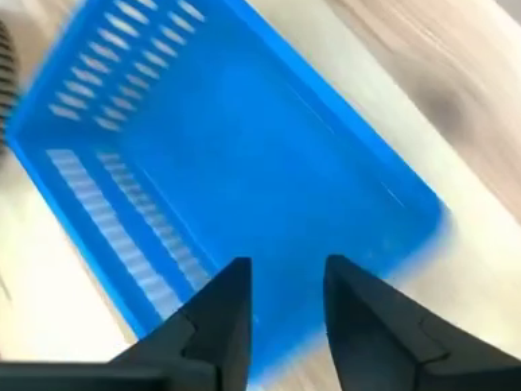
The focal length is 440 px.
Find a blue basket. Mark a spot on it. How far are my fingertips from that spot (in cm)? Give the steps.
Where the fingertips would meet: pixel (286, 274), depth ≈ 10.9 cm
Blue basket: pixel (202, 158), depth ≈ 20.8 cm
Forward = object depth - fingertip depth = 20.8 - 10.9 = 9.9 cm
Right of the fingertips ≈ -3.1 cm
Down from the fingertips ≈ -3.8 cm
Total distance = sqrt(forward^2 + right^2 + down^2) = sqrt(9.9^2 + (-3.1)^2 + (-3.8)^2) = 11.0 cm
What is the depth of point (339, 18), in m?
0.18
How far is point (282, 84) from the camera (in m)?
0.19
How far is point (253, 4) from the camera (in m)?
0.20
